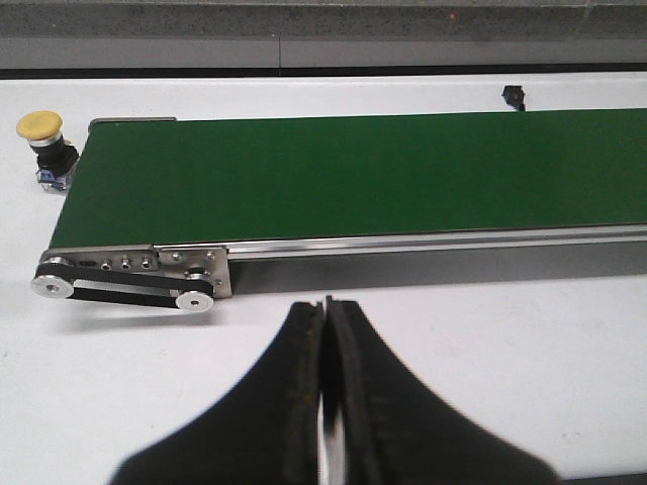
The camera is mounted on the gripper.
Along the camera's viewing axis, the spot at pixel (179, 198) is 40 cm out.
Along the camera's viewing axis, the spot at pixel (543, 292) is 44 cm out.
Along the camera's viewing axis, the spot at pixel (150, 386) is 37 cm out.
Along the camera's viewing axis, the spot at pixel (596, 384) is 38 cm out.
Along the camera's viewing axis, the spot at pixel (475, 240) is 39 cm out.
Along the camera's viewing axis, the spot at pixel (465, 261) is 46 cm out.
